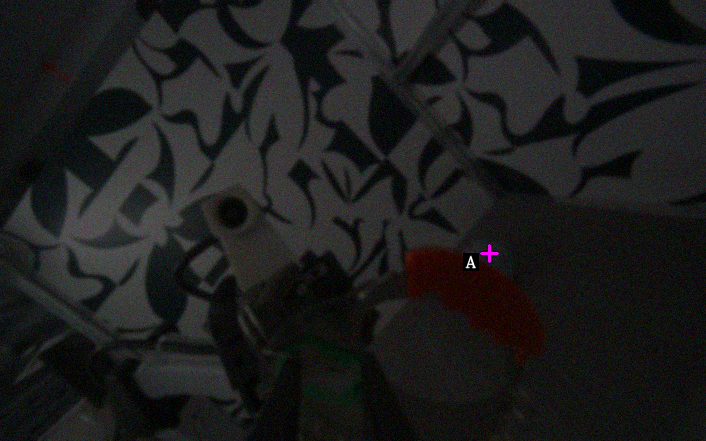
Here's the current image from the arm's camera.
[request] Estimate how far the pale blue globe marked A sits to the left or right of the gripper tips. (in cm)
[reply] right by 27.4
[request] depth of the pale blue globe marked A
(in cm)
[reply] 43.7
